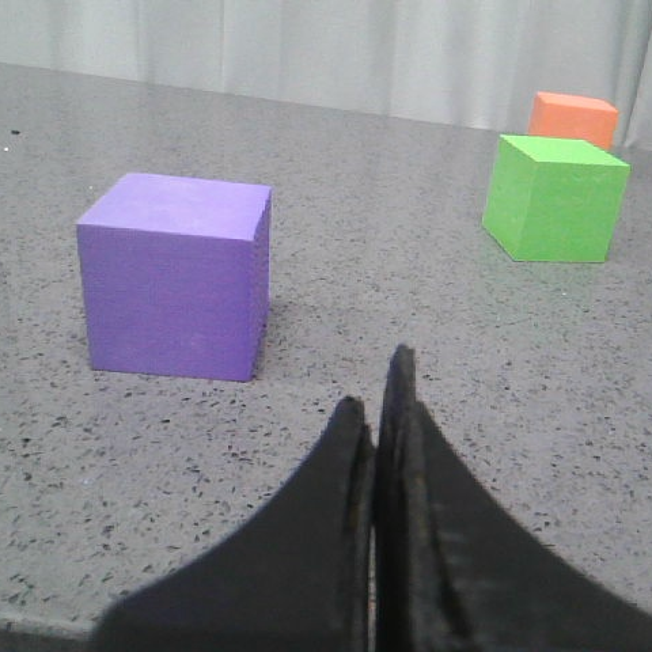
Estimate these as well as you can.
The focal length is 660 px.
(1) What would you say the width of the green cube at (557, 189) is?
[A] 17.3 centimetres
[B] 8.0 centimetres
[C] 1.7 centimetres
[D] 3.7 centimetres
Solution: [B]
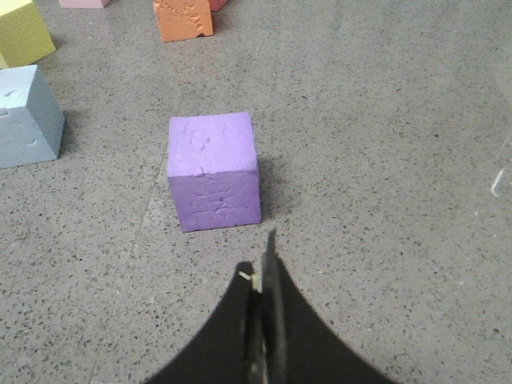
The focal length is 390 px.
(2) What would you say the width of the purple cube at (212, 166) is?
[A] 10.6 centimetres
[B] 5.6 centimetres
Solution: [B]
